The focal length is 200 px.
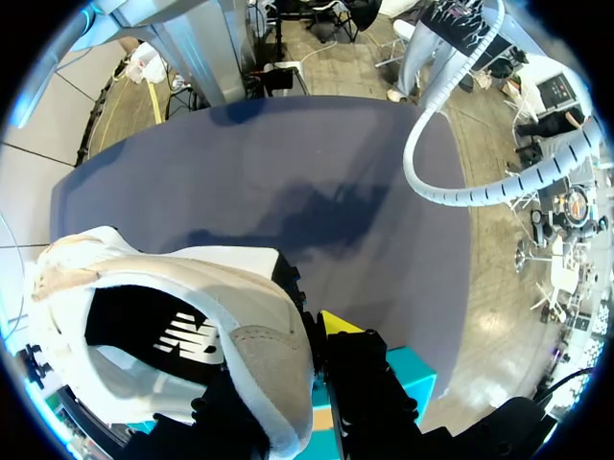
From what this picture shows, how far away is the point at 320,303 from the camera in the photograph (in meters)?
0.409

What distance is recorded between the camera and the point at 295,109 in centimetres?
40.7

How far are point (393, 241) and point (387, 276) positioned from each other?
0.080 metres

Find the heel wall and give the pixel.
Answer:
(273, 368)

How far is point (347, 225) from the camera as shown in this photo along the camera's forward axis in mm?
414

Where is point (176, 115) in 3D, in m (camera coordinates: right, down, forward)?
(-0.721, -0.665, 0.815)

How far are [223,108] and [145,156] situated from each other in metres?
0.242

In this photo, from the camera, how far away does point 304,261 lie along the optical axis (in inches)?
16.04

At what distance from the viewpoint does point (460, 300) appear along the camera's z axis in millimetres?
438

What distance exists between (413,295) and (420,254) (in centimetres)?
10.1

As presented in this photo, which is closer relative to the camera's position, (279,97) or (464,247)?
(279,97)

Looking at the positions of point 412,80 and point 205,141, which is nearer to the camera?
point 205,141

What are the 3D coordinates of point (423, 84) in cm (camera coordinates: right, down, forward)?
(108.2, -137.5, 123.8)

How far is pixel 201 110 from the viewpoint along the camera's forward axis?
39.1 centimetres

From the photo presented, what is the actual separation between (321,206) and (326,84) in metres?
1.306

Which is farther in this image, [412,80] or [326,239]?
[412,80]

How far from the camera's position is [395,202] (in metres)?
0.422

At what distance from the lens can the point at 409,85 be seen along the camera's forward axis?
3.476ft
